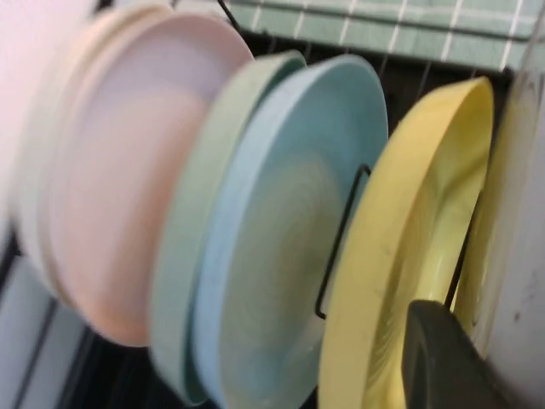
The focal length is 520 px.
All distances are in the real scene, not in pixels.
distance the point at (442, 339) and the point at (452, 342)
~0.2 cm
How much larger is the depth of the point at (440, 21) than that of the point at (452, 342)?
Approximately 29.7 cm.
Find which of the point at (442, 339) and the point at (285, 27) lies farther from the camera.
The point at (285, 27) is further away.
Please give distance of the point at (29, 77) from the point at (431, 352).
Approximately 27.1 cm.
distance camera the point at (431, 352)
I'd estimate 9.0 cm.
